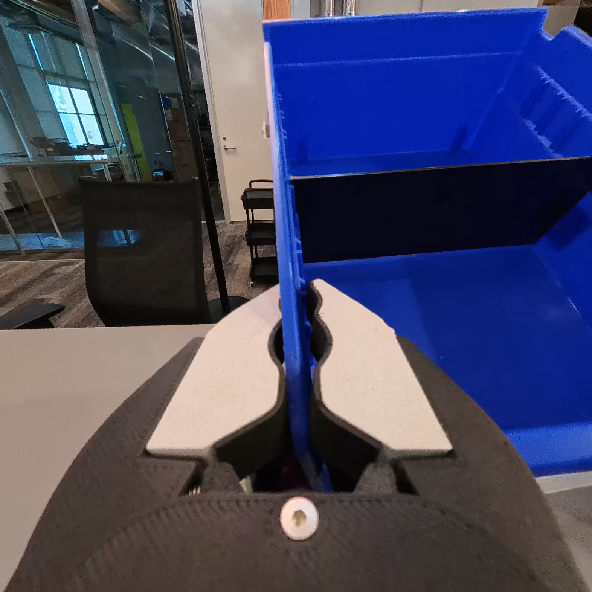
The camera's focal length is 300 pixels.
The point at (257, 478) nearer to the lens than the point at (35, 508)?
Yes.
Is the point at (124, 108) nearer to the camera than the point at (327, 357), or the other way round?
The point at (327, 357).
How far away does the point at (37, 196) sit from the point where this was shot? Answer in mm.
~4152 millimeters.
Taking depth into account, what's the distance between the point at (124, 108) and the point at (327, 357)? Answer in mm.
~5373 millimeters.
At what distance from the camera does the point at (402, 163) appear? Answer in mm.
~293 millimeters.
